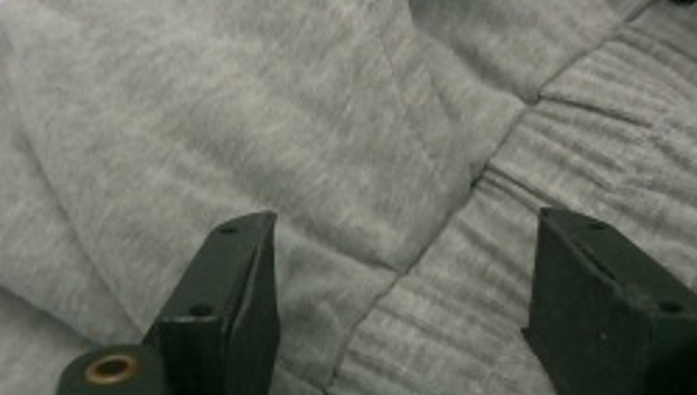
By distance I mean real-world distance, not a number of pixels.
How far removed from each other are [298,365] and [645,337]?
0.054 metres

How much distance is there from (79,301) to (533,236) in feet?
0.282

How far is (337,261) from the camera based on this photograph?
108mm

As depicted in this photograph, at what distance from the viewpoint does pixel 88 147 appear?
0.414ft

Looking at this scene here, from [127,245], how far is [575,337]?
7.9cm

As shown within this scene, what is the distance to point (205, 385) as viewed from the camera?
0.070 m

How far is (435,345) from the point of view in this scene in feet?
0.319

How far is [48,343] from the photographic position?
0.405 feet

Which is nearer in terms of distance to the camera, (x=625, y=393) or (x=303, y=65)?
(x=625, y=393)

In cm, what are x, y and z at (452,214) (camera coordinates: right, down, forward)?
(2.0, 0.3, 11.8)

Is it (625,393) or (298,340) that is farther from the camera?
(298,340)

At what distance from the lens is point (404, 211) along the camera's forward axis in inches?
4.51

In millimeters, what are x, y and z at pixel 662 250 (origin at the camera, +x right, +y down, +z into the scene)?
(52, 9, 100)

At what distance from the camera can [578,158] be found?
117 mm

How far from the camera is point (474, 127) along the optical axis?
13.0cm

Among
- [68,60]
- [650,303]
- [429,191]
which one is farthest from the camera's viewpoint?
[68,60]

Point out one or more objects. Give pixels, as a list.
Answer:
- thick ribbed band [499, 273]

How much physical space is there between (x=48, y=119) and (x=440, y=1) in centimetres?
9.9
